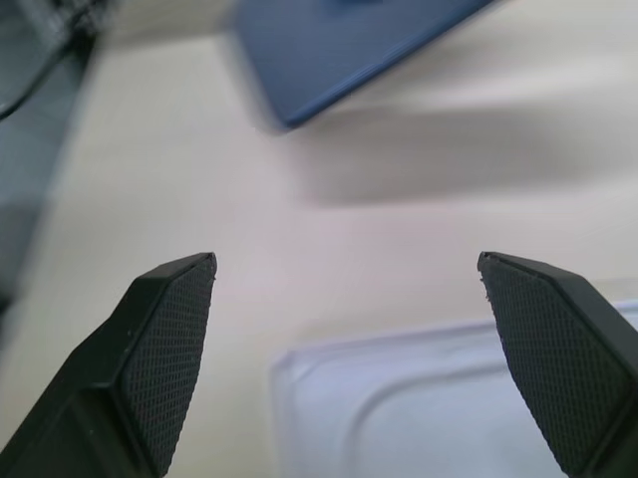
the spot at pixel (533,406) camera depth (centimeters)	8
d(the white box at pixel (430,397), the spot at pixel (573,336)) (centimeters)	10
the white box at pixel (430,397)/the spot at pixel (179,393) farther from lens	white box at pixel (430,397)
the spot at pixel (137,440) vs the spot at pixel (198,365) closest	spot at pixel (137,440)
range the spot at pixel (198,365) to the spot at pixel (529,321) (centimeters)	7
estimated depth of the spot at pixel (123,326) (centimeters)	6
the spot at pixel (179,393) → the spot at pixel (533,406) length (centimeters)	7
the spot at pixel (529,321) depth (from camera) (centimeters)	8
